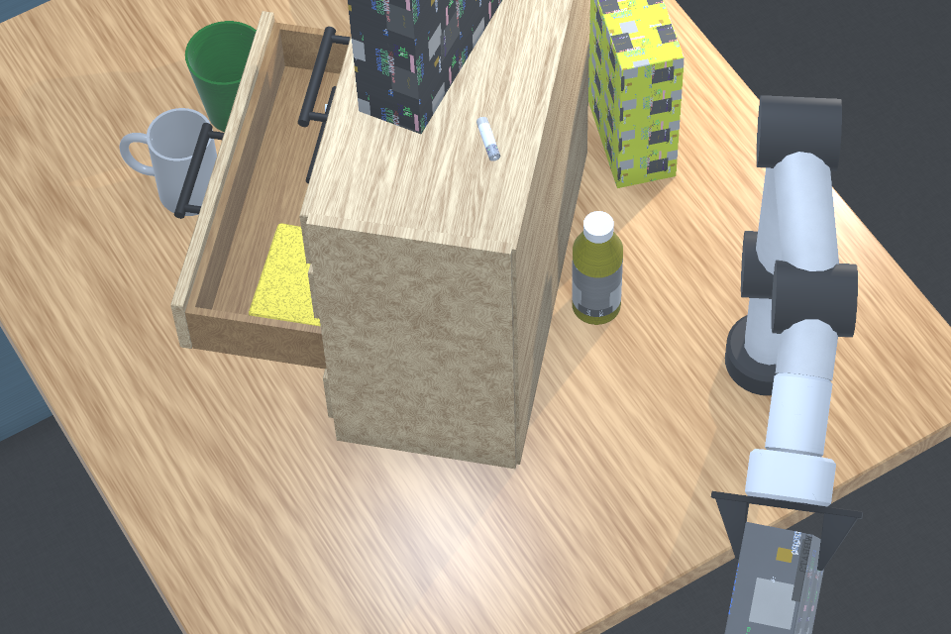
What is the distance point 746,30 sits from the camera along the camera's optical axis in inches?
159.15

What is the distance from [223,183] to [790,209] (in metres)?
0.604

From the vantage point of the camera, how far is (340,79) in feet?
7.728

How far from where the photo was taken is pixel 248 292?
254.2 cm

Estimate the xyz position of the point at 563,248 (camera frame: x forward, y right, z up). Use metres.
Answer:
(2.652, 0.091, 0.072)

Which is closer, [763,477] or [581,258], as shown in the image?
[763,477]

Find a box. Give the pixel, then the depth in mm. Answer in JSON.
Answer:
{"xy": [635, 88], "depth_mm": 2591}

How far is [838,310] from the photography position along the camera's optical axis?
2.220 m

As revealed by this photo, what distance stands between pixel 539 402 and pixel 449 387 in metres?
0.175

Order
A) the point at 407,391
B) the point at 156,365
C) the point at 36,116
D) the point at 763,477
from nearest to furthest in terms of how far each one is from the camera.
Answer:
the point at 763,477, the point at 407,391, the point at 156,365, the point at 36,116

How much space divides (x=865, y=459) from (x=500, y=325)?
445 millimetres

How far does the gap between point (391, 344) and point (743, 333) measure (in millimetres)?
400

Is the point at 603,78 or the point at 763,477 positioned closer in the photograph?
the point at 763,477

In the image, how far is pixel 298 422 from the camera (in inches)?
101.69

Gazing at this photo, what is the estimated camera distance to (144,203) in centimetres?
273.6

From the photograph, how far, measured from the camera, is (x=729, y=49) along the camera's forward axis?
402.2 cm

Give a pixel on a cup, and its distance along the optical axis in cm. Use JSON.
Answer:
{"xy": [219, 65], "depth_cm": 278.0}

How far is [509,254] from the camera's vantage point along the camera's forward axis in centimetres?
222.8

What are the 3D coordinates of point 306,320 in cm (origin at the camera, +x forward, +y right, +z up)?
(247.8, -16.4, -0.3)
